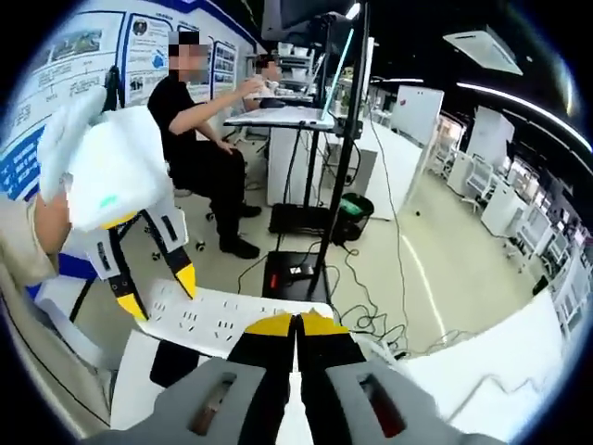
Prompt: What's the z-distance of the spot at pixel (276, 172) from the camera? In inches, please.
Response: Looks like 59 in.

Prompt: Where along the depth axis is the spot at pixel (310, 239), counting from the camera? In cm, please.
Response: The spot at pixel (310, 239) sits about 139 cm away.

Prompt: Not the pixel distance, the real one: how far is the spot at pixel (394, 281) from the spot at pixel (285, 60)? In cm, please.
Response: Close to 434 cm.

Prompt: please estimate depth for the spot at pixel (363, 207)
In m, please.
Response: Roughly 1.37 m from the viewpoint.

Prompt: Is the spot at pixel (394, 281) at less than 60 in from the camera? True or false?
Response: true

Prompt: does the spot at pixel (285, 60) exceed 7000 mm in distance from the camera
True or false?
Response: false

